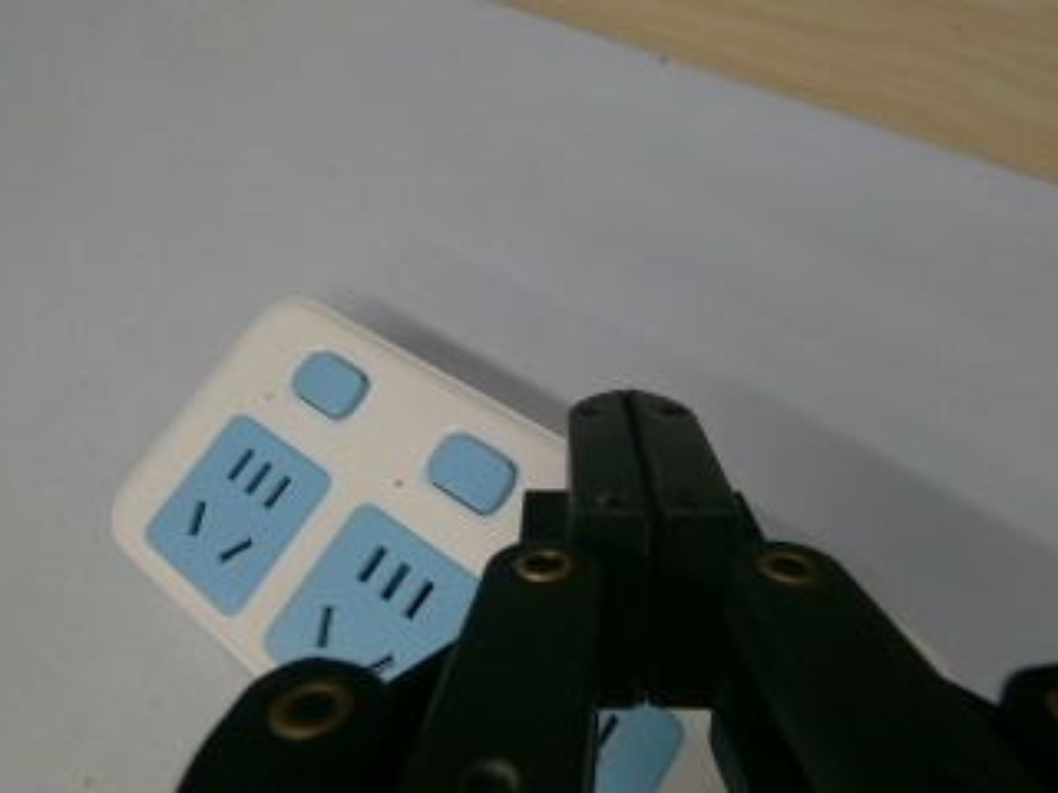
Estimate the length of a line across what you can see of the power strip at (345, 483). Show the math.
Actual size ≈ 6.9 cm
Opposite edges: (227, 647), (429, 369)
Size in the image = √((429 − 227)² + (647 − 369)²) = 344 px
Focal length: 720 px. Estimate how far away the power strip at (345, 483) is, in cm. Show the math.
Depth = focal length × actual size / size in the image = 720 × 6.9 / 344 = 14.4 cm
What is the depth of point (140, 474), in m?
0.164
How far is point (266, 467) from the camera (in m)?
0.156
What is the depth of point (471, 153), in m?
0.220
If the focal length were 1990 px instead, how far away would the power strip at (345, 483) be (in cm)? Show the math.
Depth = focal length × actual size / size in the image = 1990 × 6.9 / 344 = 39.9 cm
